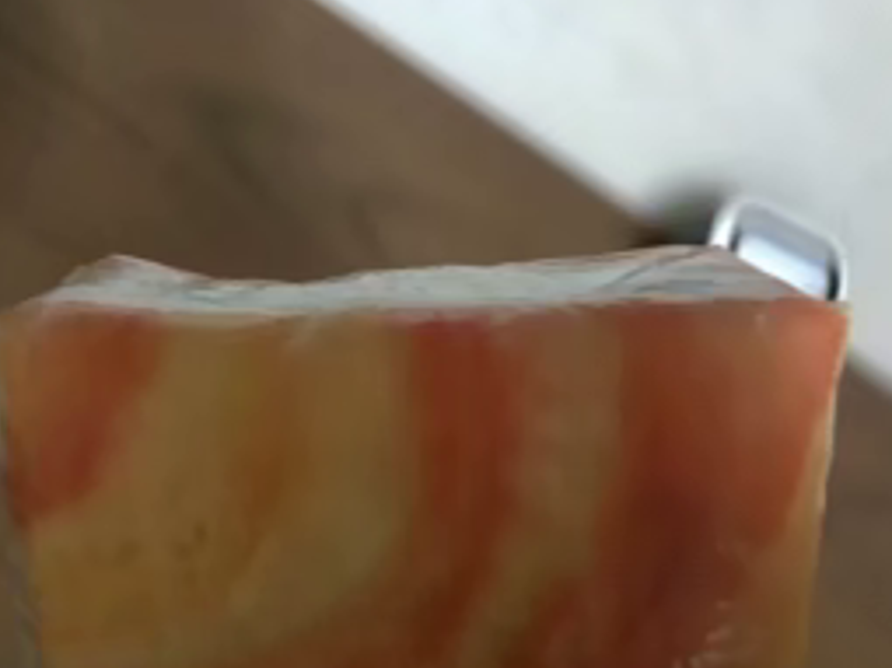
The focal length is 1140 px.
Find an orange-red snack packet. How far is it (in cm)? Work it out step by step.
Pixel: (421, 498)
Edge pixels: (35, 608), (805, 600)
Size in the image = √((805 - 35)² + (608 - 600)²) = 770 px
Actual size ≈ 4.6 cm
Depth = focal length × actual size / size in the image = 1140 × 4.6 / 770 = 6.8 cm
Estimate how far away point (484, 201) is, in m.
0.614
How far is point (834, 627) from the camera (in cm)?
61.9
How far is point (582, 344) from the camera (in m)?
0.065
